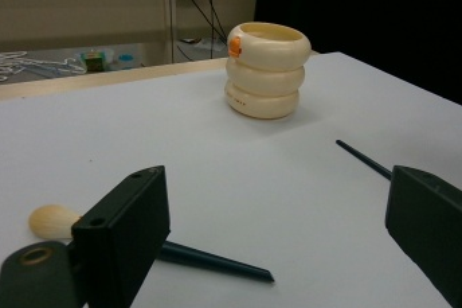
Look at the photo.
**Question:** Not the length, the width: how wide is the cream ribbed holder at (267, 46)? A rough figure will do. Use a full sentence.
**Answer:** In reality, the cream ribbed holder at (267, 46) is 0.10 meters wide.

